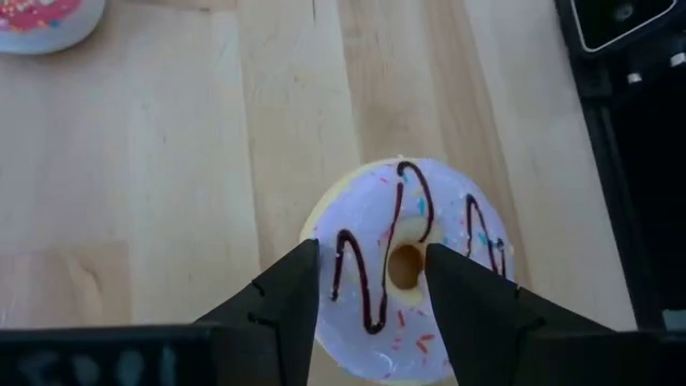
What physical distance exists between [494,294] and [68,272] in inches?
5.01

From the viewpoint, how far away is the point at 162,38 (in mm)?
134

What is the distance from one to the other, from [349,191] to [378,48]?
8.5 centimetres

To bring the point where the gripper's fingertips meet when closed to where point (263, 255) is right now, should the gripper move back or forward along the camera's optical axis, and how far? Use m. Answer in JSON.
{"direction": "forward", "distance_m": 0.021}

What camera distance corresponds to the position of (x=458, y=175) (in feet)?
0.430

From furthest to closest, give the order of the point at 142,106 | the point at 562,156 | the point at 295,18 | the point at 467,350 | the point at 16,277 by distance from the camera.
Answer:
the point at 562,156, the point at 295,18, the point at 142,106, the point at 16,277, the point at 467,350

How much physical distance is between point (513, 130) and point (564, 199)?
0.045 meters

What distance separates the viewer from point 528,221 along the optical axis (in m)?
0.171

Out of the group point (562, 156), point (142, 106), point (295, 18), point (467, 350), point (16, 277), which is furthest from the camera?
point (562, 156)

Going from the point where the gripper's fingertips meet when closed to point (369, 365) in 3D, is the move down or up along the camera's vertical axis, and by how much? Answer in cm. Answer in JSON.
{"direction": "down", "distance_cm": 3.4}

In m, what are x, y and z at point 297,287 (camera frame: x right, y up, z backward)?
(-0.010, -0.019, -0.073)

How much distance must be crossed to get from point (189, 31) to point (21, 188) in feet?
0.264

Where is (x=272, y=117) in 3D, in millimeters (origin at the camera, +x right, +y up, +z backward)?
(-30, 32, -142)

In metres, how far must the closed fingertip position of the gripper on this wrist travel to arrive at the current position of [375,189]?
0.022

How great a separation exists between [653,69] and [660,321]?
0.133 metres

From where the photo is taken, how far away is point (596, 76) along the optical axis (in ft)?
0.653

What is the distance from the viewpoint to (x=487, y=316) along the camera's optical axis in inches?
2.86

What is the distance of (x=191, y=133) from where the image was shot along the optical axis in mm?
131

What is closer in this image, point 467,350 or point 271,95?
point 467,350

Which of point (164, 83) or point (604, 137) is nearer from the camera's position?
point (164, 83)

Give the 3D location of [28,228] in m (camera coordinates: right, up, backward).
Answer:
(-0.102, -0.011, -0.110)

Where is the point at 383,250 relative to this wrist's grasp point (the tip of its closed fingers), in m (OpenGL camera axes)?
(0.002, 0.001, -0.004)

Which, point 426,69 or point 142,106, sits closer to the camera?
point 142,106

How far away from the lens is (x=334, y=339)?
10.7cm

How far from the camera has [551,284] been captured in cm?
16.8

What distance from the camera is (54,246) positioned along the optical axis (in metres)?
0.111

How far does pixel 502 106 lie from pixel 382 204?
0.349ft
